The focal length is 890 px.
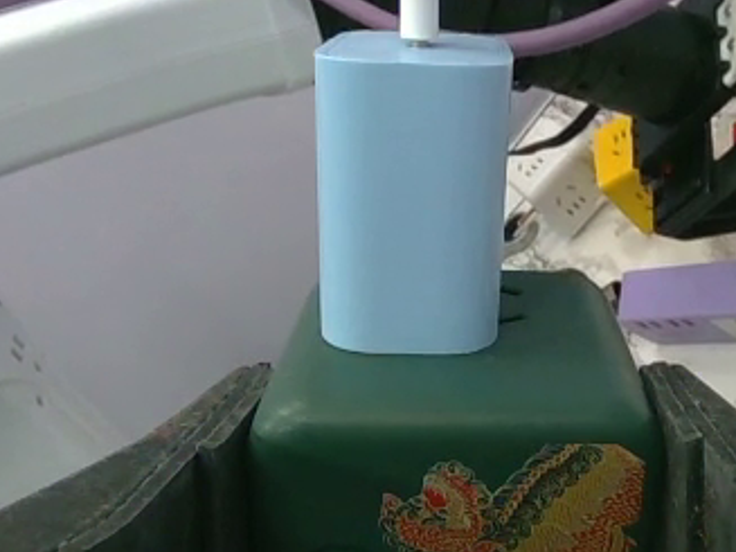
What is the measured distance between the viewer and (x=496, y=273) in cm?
12.8

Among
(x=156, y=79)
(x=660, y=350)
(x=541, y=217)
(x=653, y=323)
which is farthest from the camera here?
(x=541, y=217)

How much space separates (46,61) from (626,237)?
0.40 metres

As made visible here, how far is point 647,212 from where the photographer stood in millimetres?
572

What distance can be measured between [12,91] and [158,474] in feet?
0.93

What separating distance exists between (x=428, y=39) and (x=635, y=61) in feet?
0.96

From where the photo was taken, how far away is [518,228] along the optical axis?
0.69 m

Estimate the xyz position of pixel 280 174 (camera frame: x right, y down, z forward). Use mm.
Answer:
(-72, -86, 767)

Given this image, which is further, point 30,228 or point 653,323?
point 30,228

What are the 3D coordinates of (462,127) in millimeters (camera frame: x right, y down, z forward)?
(13, -20, 116)

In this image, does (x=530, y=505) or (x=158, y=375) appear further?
(x=158, y=375)

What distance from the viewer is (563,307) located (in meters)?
0.14

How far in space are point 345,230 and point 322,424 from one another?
0.03m

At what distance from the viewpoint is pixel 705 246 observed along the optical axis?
545 mm

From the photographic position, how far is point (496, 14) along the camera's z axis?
0.37 m

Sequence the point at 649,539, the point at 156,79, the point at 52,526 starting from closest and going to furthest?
1. the point at 52,526
2. the point at 649,539
3. the point at 156,79

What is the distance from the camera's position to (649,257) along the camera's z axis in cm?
57.7

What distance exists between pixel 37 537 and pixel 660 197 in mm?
410

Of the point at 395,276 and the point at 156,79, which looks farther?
the point at 156,79

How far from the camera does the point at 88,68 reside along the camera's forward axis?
0.35 meters

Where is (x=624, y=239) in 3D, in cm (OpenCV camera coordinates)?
(18.0, -2.5, 60.4)

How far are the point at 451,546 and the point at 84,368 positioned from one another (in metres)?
0.70

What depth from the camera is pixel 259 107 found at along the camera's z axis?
739mm
